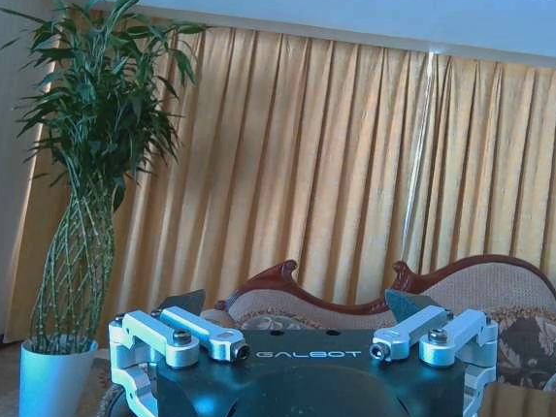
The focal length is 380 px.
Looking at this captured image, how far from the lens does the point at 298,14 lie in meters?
2.177

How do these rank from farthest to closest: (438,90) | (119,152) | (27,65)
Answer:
(438,90), (27,65), (119,152)

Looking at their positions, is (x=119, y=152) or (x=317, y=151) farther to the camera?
(x=317, y=151)

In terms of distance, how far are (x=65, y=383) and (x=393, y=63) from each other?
2611 mm

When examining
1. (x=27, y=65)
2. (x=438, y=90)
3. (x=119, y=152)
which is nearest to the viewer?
(x=119, y=152)

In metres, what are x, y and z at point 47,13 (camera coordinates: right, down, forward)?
(-1.488, -1.261, 2.438)

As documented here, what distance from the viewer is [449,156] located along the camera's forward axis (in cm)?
251.2

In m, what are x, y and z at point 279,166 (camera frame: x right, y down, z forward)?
(0.012, -0.279, 2.528)

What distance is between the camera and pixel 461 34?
7.020 feet

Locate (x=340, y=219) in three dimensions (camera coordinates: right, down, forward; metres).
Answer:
(0.402, 0.072, 2.488)

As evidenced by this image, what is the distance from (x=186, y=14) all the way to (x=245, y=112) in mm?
716

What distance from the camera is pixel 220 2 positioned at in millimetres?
2179

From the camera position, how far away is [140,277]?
249.7 centimetres

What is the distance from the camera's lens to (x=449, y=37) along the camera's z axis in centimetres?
219.3

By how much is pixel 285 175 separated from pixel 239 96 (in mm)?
617

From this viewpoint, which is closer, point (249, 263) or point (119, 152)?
point (119, 152)

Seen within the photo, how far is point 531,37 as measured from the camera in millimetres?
2059

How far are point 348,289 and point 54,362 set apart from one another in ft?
5.434

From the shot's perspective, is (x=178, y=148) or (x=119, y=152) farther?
(x=178, y=148)

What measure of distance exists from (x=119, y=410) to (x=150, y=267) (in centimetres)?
155.3

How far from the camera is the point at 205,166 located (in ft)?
8.346

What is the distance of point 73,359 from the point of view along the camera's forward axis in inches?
68.68

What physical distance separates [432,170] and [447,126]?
316mm
